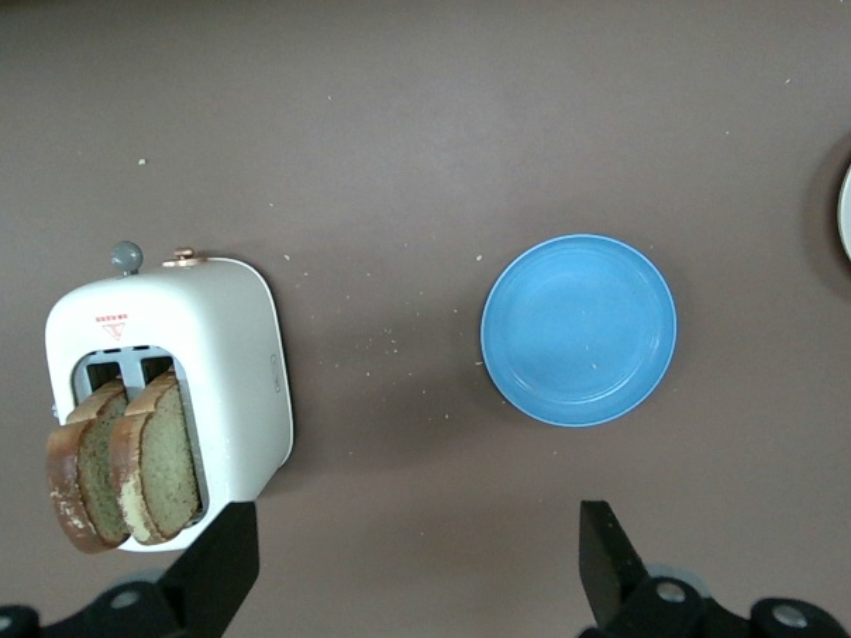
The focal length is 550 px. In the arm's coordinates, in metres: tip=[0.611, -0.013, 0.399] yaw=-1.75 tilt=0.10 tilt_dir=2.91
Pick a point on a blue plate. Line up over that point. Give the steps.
Blue plate: at (581, 313)
Going straight down, the gripper lands at: (447, 291)
Error right in the image ≈ 0.139 m
Error up in the image ≈ -0.025 m
Image right, in the arm's axes = (cos(yaw), sin(yaw)) = (cos(-1.75), sin(-1.75)) = (-0.178, -0.984)
Image up, in the arm's axes = (-sin(yaw), cos(yaw)) = (0.984, -0.178)
Move = error right * image right + error up * image up = 0.139 * (-0.178, -0.984) + (-0.025) * (0.984, -0.178) = (-0.049, -0.132) m
Target = tip + move = (0.611, -0.013) + (-0.049, -0.132) = (0.562, -0.145) m
Distance to move = sqrt((-0.049)^2 + (-0.132)^2) = 0.141 m
Lined up before the move (within 0.02 m)? 0.141 >= 0.02, so no
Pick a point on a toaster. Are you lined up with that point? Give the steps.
Toaster: at (195, 314)
Going straight down, the gripper lands at: (447, 291)
Error right in the image ≈ -0.186 m
Error up in the image ≈ 0.012 m, ignoring height (the point only appears below the landing spot because of the viewpoint)
Image right, in the arm's axes = (cos(yaw), sin(yaw)) = (cos(-1.75), sin(-1.75)) = (-0.178, -0.984)
Image up, in the arm's axes = (-sin(yaw), cos(yaw)) = (0.984, -0.178)
Move = error right * image right + error up * image up = -0.186 * (-0.178, -0.984) + 0.012 * (0.984, -0.178) = (0.045, 0.181) m
Target = tip + move = (0.611, -0.013) + (0.045, 0.181) = (0.656, 0.168) m
Distance to move = sqrt(0.045^2 + 0.181^2) = 0.187 m
Lined up (within 0.02 m)? 0.187 >= 0.02, so no
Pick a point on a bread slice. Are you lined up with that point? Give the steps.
Bread slice: at (155, 479)
Going straight down, the gripper lands at: (447, 291)
Error right in the image ≈ -0.200 m
Error up in the image ≈ -0.093 m
Image right, in the arm's axes = (cos(yaw), sin(yaw)) = (cos(-1.75), sin(-1.75)) = (-0.178, -0.984)
Image up, in the arm's axes = (-sin(yaw), cos(yaw)) = (0.984, -0.178)
Move = error right * image right + error up * image up = -0.200 * (-0.178, -0.984) + (-0.093) * (0.984, -0.178) = (-0.056, 0.213) m
Target = tip + move = (0.611, -0.013) + (-0.056, 0.213) = (0.555, 0.200) m
Distance to move = sqrt((-0.056)^2 + 0.213^2) = 0.220 m
Lined up (within 0.02 m)? 0.220 >= 0.02, so no
